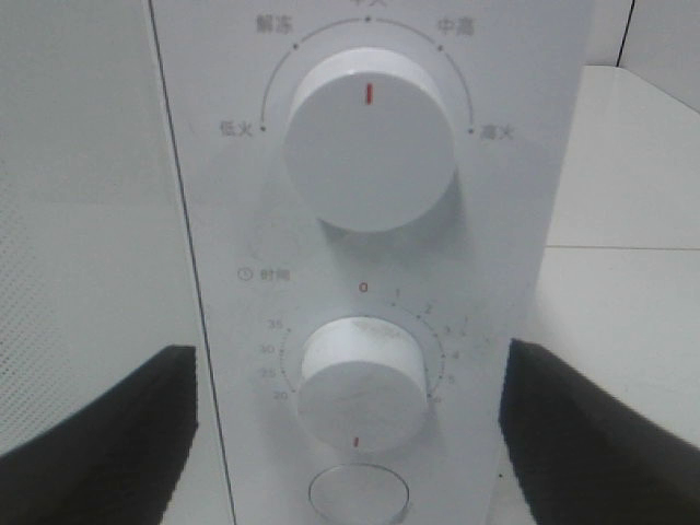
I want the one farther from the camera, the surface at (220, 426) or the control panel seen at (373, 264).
surface at (220, 426)
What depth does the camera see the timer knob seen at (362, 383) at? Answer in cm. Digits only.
14.5
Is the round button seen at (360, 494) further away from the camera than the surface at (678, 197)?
no
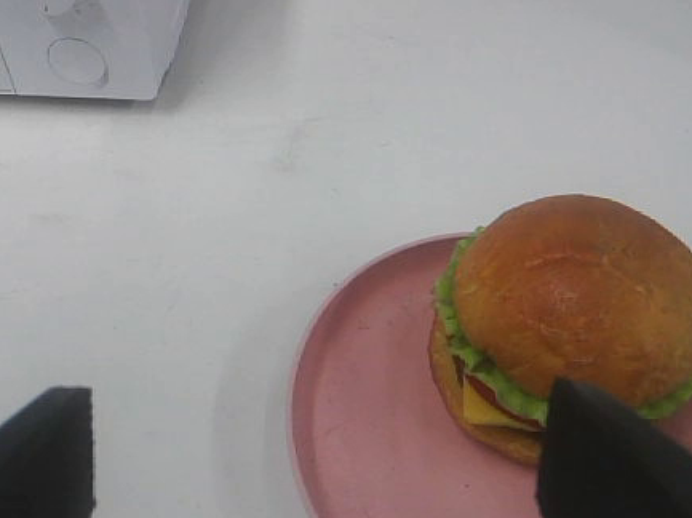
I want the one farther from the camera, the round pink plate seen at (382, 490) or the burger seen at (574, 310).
round pink plate
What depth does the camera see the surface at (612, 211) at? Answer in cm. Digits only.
34.1
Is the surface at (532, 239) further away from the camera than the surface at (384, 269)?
no
